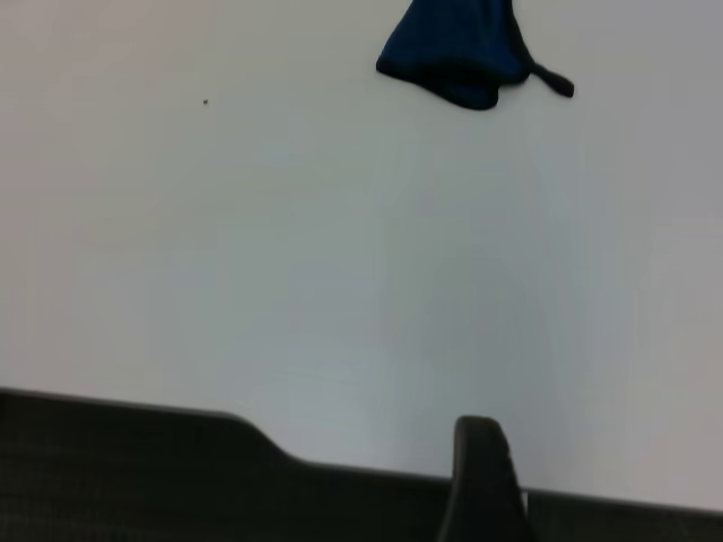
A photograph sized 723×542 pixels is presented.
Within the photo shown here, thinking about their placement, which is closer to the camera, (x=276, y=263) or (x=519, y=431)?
(x=519, y=431)

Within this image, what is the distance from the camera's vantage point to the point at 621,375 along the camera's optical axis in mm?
469

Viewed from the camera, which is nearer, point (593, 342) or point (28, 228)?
point (593, 342)

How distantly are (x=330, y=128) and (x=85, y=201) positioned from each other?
7.71 inches

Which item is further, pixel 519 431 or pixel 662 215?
pixel 662 215

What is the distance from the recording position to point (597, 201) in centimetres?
52.0

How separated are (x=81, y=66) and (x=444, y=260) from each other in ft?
1.116

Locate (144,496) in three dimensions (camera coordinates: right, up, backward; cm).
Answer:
(-13.3, -13.9, -43.7)

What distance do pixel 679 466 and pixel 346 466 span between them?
214mm

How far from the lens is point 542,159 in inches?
21.04

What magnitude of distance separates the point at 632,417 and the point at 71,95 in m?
0.488

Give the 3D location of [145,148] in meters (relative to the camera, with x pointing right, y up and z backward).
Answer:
(-0.165, 0.101, -0.542)

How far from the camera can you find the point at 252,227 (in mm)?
515

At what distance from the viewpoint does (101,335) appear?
484mm

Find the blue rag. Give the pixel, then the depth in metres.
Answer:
(458, 45), 0.563 metres

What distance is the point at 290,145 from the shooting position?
1.777ft

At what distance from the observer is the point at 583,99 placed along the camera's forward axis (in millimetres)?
555

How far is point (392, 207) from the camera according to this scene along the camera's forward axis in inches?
20.48
